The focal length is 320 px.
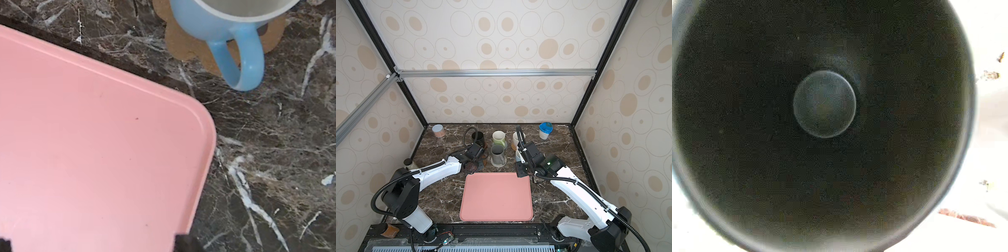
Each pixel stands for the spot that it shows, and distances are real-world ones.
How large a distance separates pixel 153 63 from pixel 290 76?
0.12m

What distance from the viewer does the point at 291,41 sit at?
316 millimetres

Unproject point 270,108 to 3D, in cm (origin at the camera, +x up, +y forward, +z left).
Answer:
(1.7, 31.5, -8.6)

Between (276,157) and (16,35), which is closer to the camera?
(16,35)

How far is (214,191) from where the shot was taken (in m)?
0.31

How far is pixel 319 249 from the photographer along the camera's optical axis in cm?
32.2

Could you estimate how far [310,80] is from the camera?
1.043ft

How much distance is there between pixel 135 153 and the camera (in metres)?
0.30

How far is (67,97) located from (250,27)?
169 millimetres

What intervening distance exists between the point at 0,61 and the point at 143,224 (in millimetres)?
194

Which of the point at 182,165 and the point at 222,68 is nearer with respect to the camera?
the point at 222,68

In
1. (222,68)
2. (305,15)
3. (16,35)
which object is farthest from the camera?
(305,15)

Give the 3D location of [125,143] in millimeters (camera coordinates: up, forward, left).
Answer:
(-14, 299, 40)

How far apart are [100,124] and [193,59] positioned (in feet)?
0.33

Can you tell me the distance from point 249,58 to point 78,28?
166mm

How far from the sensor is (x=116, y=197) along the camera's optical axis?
0.30 metres

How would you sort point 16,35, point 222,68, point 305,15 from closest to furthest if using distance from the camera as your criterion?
point 222,68 < point 16,35 < point 305,15

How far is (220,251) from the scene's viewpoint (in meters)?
0.31

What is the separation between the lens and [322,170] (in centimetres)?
32.1

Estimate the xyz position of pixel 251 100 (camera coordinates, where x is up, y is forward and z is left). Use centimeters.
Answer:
(2.4, 31.3, -7.0)

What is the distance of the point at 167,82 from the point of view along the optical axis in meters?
0.30

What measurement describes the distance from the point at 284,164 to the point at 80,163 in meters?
0.18

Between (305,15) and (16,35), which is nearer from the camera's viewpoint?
(16,35)
